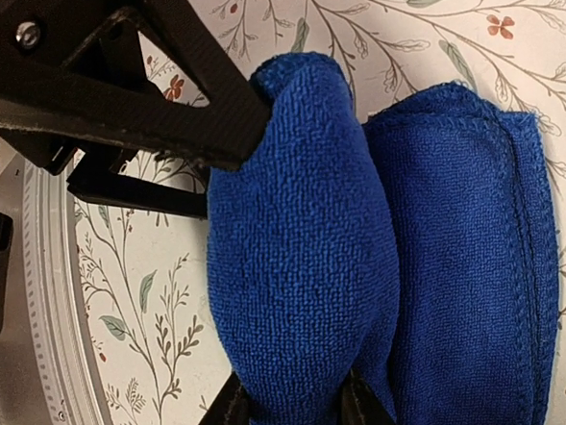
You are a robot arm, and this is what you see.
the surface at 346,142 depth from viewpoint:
0.08 m
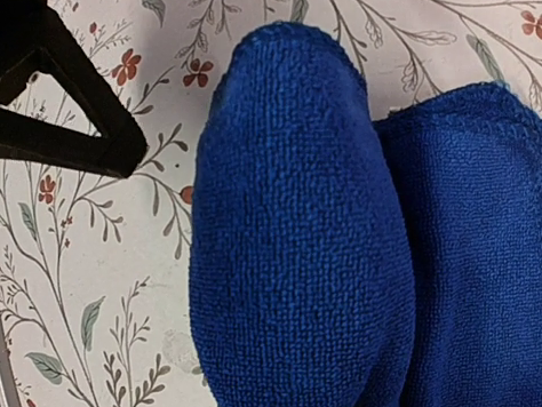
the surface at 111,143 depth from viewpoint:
0.11 m
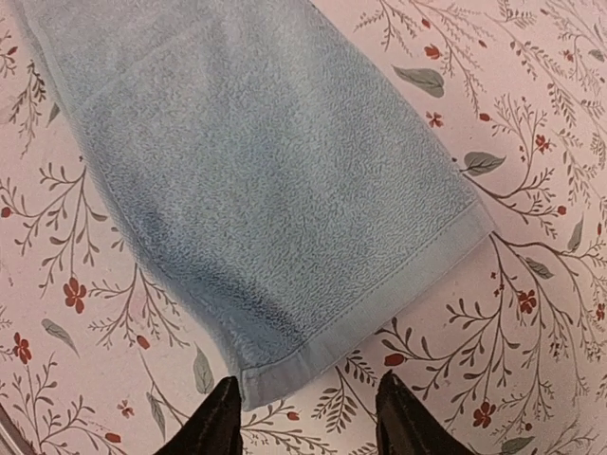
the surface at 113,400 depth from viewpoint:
0.14 m
